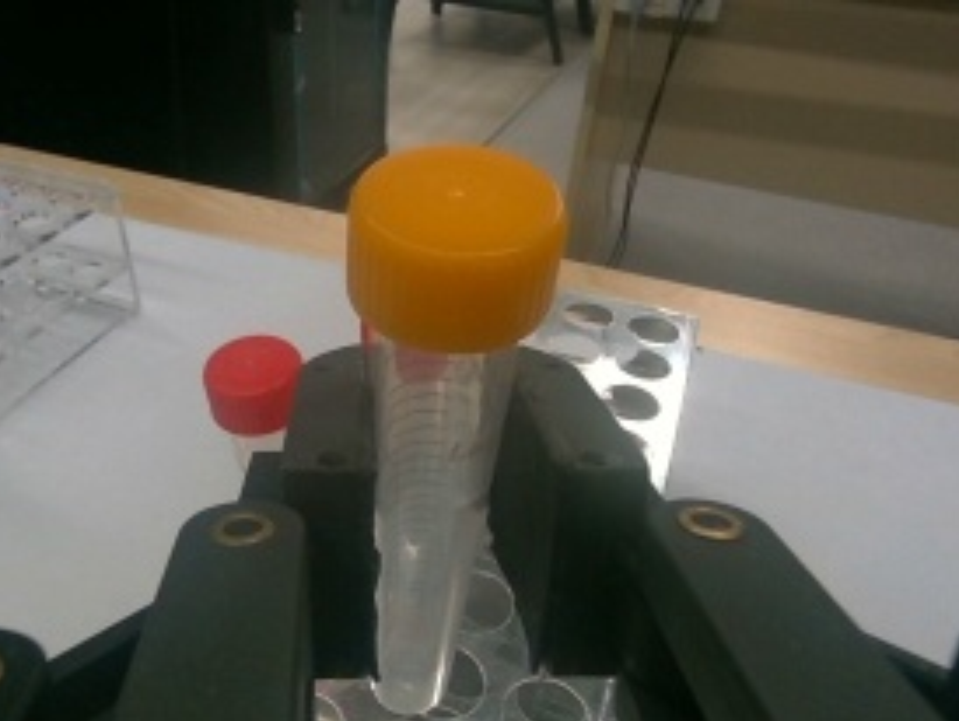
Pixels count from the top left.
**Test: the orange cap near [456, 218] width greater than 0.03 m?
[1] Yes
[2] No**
2

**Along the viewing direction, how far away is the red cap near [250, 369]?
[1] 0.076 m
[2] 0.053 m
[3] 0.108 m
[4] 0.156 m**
4

